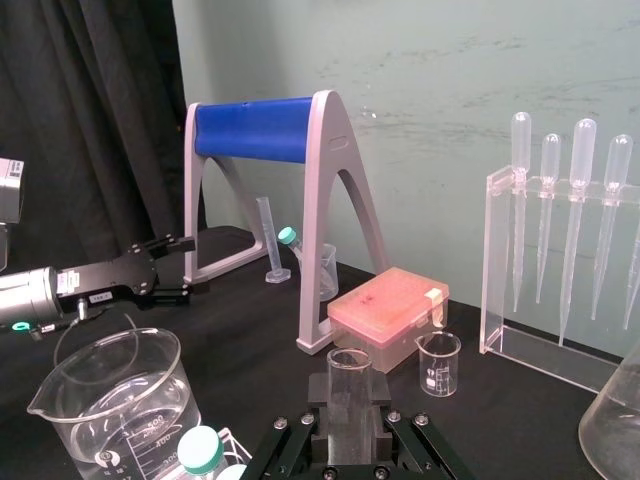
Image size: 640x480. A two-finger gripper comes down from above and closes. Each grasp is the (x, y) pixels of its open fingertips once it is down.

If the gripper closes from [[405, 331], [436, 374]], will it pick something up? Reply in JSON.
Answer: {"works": false, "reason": "finger_hits_object"}

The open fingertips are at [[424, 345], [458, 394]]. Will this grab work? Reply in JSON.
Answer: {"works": true}

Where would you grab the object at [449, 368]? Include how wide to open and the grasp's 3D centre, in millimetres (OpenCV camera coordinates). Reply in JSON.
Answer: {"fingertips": [[405, 366], [472, 370]], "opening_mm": 62, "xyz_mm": [110, 117, 376]}

